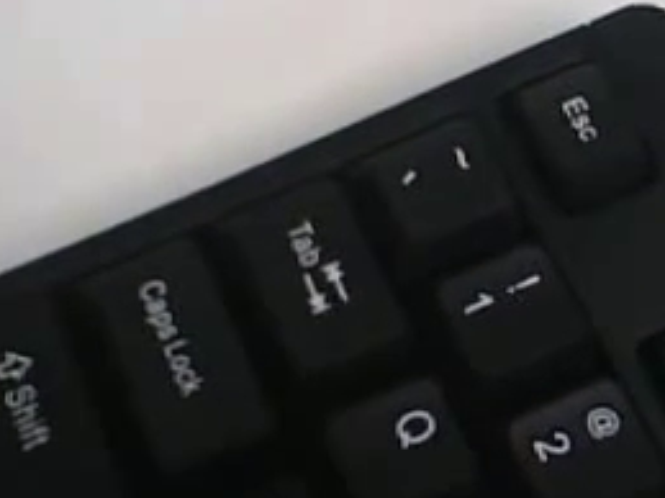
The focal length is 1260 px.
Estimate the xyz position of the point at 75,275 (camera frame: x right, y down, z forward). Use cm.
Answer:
(-3.2, 0.3, 15.9)

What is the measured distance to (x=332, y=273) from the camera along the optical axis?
0.154 meters

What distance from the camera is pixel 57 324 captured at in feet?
0.508

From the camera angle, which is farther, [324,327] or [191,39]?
[191,39]

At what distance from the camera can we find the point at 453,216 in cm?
15.6

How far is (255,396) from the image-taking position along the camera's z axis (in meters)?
0.148

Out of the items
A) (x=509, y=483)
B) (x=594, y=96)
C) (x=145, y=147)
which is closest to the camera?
(x=509, y=483)

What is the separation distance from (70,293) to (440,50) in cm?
7.0

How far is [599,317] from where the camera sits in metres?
0.151

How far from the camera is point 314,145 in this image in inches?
6.55

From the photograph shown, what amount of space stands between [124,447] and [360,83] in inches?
2.77

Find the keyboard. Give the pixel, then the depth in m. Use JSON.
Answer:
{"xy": [168, 342], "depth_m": 0.152}

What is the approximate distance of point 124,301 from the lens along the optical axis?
0.155 m

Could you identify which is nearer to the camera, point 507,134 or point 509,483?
point 509,483

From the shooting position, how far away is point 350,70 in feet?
0.628

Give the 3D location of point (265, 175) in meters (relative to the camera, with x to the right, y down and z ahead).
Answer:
(-0.009, -0.009, 0.165)
